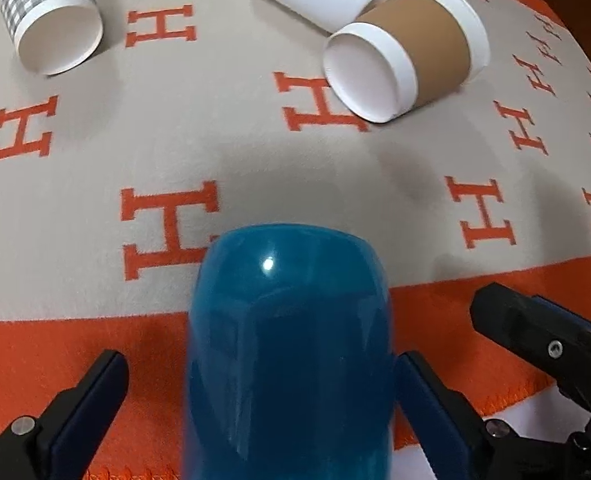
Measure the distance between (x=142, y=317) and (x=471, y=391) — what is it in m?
0.164

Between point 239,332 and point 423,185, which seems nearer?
point 239,332

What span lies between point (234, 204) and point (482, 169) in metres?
0.156

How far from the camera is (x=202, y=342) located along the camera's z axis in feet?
0.310

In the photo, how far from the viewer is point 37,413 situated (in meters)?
0.106

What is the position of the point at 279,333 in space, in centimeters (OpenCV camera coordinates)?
(-0.4, 2.5, 9.1)

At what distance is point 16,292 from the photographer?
0.393 ft

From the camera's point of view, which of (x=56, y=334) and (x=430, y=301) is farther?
(x=430, y=301)

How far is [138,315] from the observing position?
13.1cm

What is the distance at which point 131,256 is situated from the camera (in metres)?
0.137

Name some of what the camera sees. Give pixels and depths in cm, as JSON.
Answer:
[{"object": "translucent blue cup", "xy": [287, 395], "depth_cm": 8.6}]

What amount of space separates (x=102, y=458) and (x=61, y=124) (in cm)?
16.9

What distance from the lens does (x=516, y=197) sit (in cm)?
19.7

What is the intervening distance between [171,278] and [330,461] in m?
0.096

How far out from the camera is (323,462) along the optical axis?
3.17 inches

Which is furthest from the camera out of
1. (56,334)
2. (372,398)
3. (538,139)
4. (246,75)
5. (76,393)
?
(538,139)

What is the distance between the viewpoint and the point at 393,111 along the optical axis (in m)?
0.165

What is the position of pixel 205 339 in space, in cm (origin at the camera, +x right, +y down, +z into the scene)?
(-2.6, 2.9, 9.4)
